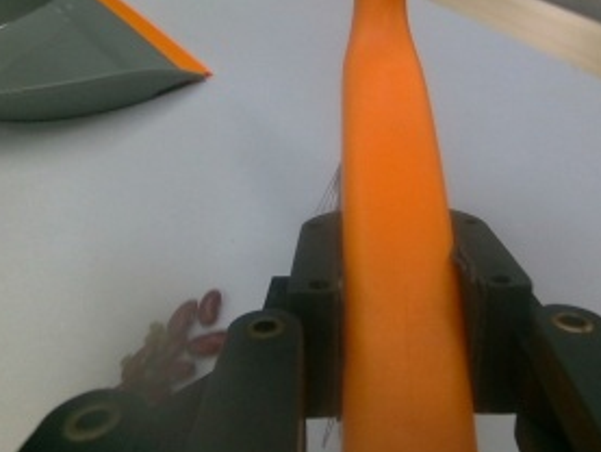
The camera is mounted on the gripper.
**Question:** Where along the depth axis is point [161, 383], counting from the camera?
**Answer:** It's about 0.172 meters away.

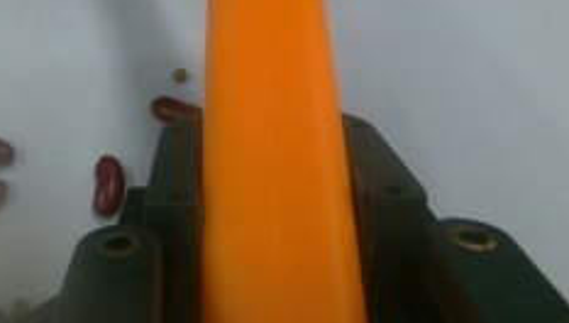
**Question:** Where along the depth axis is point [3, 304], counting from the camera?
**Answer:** It's about 0.121 meters away.

